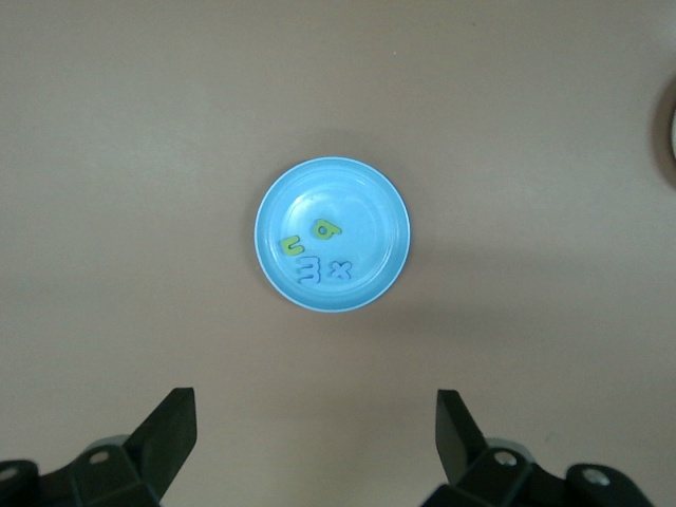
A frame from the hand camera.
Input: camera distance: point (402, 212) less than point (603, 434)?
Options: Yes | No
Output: Yes
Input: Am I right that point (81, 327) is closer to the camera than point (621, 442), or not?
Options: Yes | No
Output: Yes
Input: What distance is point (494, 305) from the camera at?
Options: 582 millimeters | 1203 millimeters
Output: 582 millimeters
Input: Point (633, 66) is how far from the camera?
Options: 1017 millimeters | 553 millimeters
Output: 553 millimeters
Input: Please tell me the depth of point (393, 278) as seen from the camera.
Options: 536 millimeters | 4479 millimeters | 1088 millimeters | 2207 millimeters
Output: 536 millimeters
